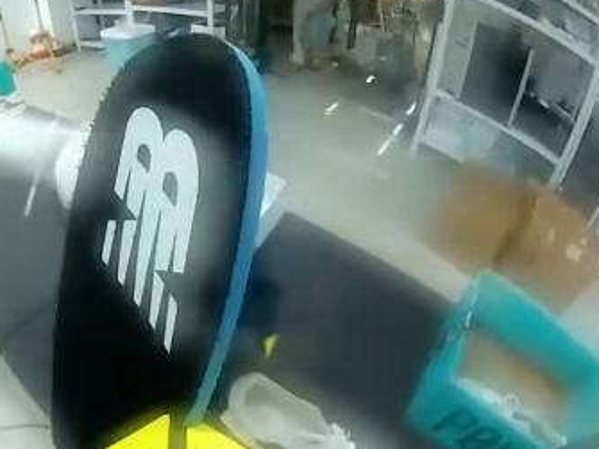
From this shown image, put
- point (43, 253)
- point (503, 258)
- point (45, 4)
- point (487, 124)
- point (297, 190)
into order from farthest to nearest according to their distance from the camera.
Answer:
point (45, 4) > point (487, 124) > point (297, 190) > point (503, 258) > point (43, 253)

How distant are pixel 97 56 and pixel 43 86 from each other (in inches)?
39.59

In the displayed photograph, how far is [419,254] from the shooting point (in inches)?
83.50

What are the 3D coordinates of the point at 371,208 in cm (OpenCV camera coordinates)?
(45.4, -10.7, 235.5)

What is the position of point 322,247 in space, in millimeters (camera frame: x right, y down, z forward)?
(54, 52, 872)

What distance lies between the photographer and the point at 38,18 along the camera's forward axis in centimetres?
344.0

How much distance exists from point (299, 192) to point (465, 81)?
1.53 m

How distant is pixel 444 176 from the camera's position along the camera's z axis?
2.81 metres

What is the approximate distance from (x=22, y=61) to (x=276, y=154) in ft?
12.42

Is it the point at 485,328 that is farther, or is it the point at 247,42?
the point at 247,42

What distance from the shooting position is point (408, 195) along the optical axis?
2529mm

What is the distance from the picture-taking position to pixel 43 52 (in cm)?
383.1

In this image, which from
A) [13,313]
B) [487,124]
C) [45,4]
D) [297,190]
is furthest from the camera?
[45,4]

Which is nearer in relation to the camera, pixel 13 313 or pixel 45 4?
pixel 13 313

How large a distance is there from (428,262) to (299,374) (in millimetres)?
1642

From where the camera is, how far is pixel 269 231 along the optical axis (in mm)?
874

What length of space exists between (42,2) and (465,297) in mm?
5196

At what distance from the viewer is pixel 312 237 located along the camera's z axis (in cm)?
88.8

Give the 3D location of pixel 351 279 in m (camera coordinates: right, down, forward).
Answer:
(0.115, 0.116, 0.817)

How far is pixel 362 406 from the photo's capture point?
0.60 m

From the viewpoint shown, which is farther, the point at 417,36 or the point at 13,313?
the point at 417,36

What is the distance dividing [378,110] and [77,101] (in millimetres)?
2812

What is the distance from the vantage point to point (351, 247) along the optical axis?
889mm
